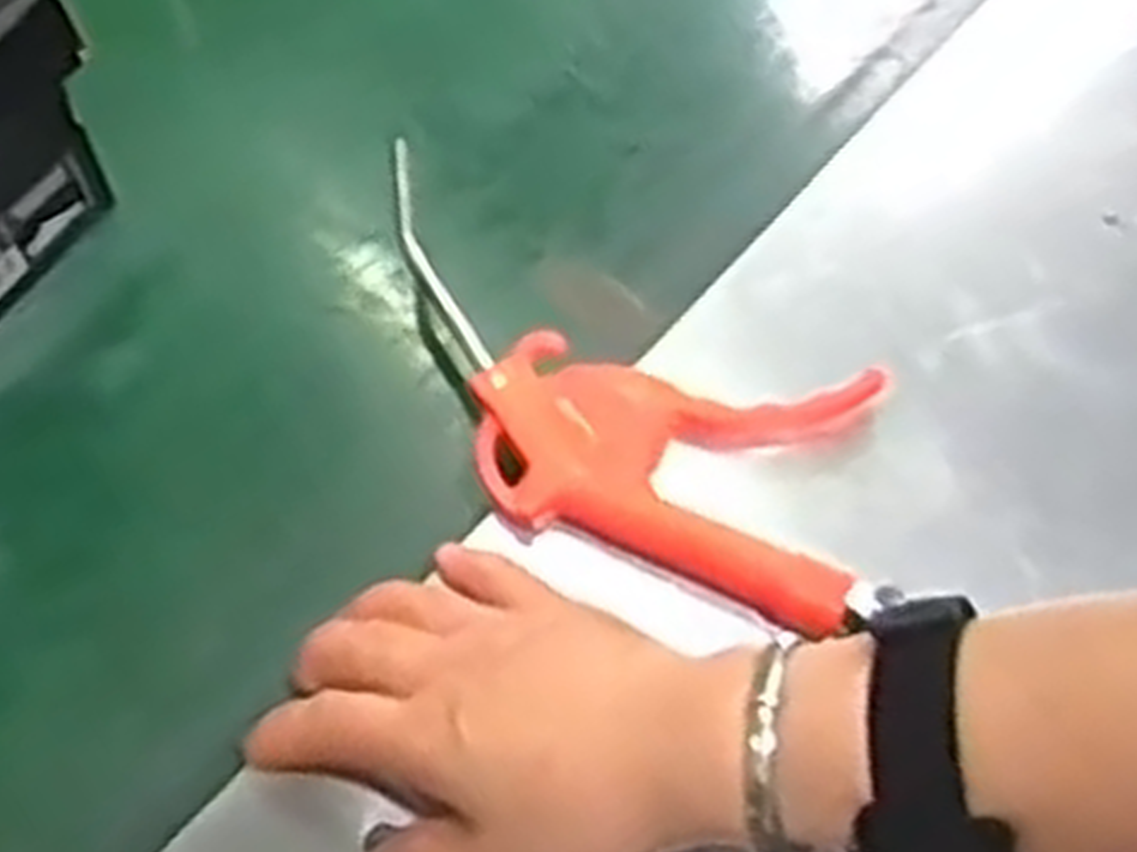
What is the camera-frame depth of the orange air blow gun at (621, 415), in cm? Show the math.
Edges: (390, 152), (888, 390)
Real size across the view: about 17.9 cm
Apparent size = sqrt((888 - 390)^2 + (390 - 152)^2) = 552 px
Focal length: about 1750 px
Depth = focal length * real size / apparent size = 1750 * 17.9 / 552 = 56.7 cm
